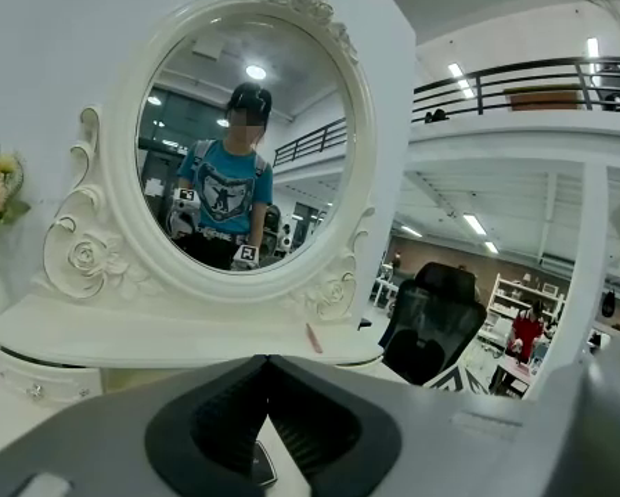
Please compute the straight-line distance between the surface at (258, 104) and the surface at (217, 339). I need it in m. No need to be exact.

0.45

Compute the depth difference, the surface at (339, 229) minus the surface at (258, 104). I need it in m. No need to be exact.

0.14

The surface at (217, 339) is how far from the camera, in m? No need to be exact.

0.31

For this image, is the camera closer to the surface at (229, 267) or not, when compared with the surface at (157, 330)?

nope

